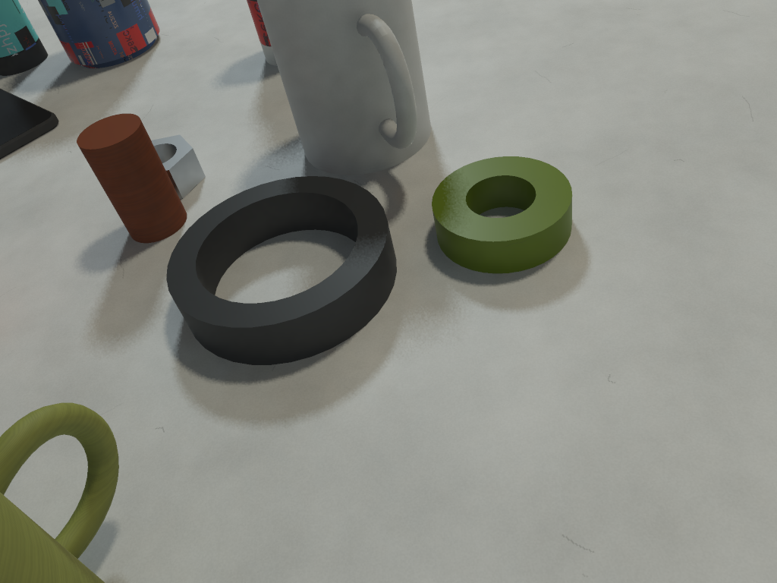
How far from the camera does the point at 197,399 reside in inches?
10.92

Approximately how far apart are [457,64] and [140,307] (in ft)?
0.86

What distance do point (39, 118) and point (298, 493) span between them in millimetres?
389

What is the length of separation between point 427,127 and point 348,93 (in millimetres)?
62

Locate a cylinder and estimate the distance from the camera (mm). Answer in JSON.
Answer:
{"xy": [133, 177], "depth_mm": 336}

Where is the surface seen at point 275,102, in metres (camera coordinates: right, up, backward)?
(-0.077, 0.129, -0.455)

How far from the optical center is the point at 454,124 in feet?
1.29

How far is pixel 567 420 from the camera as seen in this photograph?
0.783 ft

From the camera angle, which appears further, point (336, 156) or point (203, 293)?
point (336, 156)

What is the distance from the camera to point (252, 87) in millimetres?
478

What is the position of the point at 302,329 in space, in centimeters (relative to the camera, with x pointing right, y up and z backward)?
(-3.5, -1.5, -27.1)

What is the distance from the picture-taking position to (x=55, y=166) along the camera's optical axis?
447mm

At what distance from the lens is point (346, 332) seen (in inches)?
11.17

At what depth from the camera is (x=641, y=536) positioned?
0.20 m

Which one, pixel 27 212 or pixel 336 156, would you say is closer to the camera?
pixel 336 156

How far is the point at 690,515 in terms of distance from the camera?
20.7 centimetres

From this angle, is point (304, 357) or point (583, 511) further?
point (304, 357)

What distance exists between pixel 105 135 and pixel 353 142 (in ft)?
0.41
